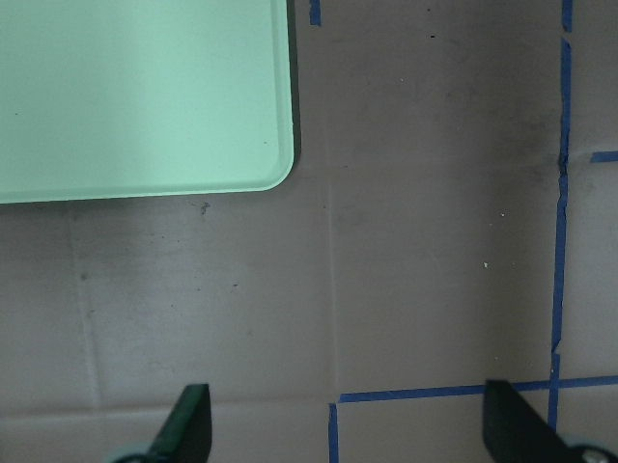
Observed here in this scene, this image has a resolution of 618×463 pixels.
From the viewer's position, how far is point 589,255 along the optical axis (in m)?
0.456

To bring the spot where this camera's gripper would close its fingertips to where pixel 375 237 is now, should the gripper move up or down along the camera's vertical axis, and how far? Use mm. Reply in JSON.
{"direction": "up", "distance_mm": 51}

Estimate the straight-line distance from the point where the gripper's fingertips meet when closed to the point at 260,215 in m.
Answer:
0.294

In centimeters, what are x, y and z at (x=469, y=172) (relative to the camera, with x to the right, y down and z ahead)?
(15.2, -5.5, 43.8)

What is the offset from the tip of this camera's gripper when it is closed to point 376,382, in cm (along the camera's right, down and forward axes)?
(5.3, 10.2, 30.9)

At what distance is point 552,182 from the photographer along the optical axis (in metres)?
0.443

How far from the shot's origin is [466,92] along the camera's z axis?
0.426 meters

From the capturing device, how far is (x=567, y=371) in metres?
0.476

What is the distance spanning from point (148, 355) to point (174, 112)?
0.245 meters

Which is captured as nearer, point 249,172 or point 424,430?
point 249,172

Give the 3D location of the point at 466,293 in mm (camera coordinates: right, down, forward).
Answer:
(156, 67, 457)

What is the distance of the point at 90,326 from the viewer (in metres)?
0.448

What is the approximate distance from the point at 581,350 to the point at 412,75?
0.338 metres

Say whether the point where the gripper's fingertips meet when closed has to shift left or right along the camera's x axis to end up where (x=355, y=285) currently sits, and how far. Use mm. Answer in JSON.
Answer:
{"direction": "right", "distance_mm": 31}

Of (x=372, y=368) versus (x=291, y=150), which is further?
(x=372, y=368)

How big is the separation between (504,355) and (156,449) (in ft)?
1.441

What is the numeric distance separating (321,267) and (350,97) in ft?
0.549

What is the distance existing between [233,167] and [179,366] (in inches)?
8.33

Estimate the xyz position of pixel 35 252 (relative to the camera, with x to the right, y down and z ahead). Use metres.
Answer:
(-0.273, 0.023, 0.434)

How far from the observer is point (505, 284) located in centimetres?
45.7

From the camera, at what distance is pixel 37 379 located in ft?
1.491

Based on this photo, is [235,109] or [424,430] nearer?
[235,109]

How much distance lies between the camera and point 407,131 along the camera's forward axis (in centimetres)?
43.0

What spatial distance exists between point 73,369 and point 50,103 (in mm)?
264

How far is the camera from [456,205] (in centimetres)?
44.3
